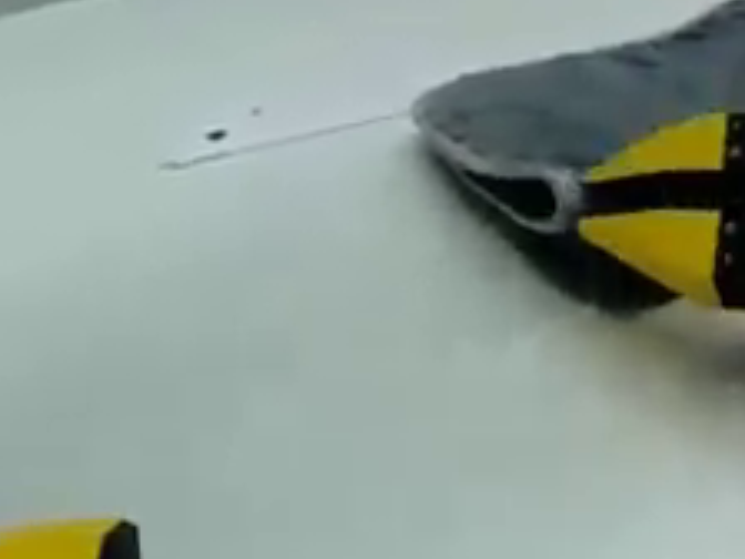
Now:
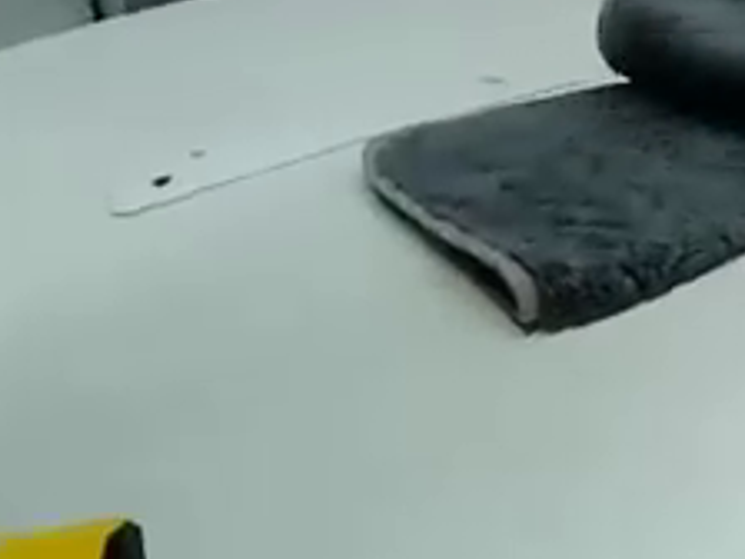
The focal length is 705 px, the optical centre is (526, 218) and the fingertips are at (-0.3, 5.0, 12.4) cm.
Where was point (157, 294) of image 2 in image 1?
[204, 250]
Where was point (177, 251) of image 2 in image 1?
[226, 208]
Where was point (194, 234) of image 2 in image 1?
[244, 192]
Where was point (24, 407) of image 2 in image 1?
[52, 362]
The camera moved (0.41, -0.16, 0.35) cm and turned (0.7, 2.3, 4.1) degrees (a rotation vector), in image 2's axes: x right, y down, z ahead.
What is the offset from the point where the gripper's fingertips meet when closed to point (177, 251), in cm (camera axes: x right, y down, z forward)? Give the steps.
Match in image 1: (226, 208)
Lens distortion: large, but it mostly cancels out here
Without the rotation = (226, 208) rotated by (-0.7, -2.3, -4.1) degrees = (192, 239)
Shift in x = 192 − 177 = 15 px
Pixels from centre = 192 − 526 = -334 px
Depth = (focal length × move right − pixels from centre × move ahead) / shift = (705 × 0.41 − (-334) × 0.35) / 15 = (289.05 − (-116.9)) / 15 = 405.95 / 15 = 27.1 cm
Right of the camera ≈ -14.7 cm
Down from the camera ≈ 1.4 cm
Offset = (right, down, depth) − fingertips = (-14.7, 1.4, 27.1) − (-0.3, 5.0, 12.4) = (-14.4, -3.6, 14.7) cm
Between the fingers? no
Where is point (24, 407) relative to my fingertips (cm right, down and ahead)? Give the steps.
Match in image 1: (52, 362)
Lens distortion: too large to triangulate
Depth ≈ 18.8 cm
Right of the camera ≈ -17.0 cm
Down from the camera ≈ 6.4 cm
Offset = (right, down, depth) − fingertips = (-17.0, 6.4, 18.8) − (-0.3, 5.0, 12.4) = (-16.7, 1.4, 6.4) cm
Between the fingers? no
